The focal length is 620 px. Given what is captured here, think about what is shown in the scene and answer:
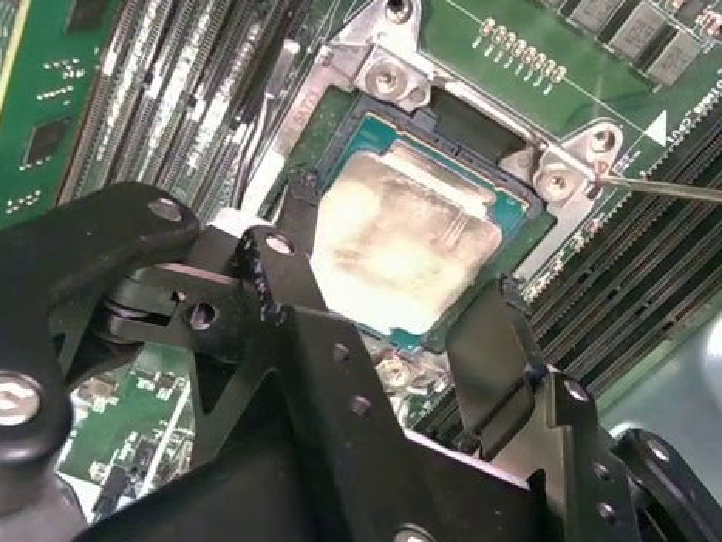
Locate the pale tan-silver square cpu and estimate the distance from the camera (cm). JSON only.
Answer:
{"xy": [398, 244], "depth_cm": 15.0}

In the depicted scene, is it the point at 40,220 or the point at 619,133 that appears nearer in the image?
the point at 40,220

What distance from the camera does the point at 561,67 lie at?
134 mm

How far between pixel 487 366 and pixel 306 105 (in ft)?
0.232

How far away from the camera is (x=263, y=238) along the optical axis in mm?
113

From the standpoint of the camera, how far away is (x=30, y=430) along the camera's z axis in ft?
0.188

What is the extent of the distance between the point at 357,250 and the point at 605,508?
3.34 inches

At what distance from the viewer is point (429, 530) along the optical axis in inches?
2.54

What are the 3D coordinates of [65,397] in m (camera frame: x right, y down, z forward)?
(-0.031, 0.013, 0.063)

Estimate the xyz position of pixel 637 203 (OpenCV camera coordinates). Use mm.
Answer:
(68, -17, 151)

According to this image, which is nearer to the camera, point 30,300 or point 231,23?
point 30,300

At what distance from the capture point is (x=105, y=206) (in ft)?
0.317

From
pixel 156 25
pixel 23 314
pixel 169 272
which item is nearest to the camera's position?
pixel 23 314

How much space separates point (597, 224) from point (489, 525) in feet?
0.321

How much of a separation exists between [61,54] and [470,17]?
81mm

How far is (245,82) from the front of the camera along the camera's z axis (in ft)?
0.448

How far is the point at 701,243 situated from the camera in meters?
0.156

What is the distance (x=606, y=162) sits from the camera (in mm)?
145
